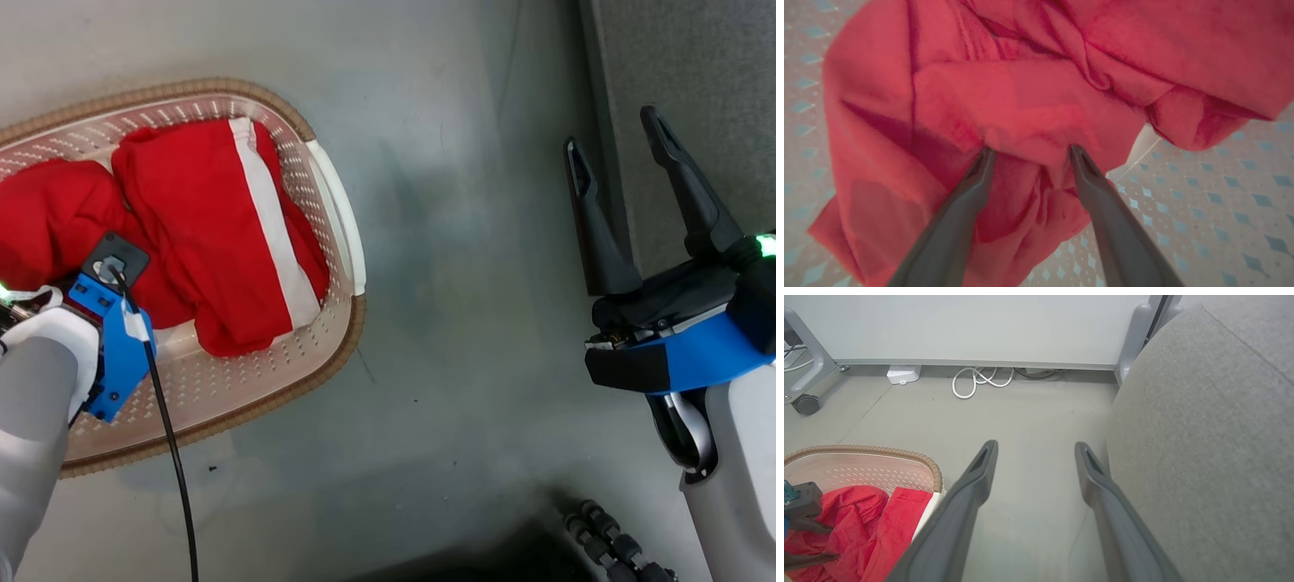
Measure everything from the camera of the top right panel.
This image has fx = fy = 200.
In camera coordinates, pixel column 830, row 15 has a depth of 6 in.
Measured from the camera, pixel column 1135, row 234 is 2 in away.
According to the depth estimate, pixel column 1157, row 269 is 2 in from the camera.
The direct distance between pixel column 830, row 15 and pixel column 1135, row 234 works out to 10 in.
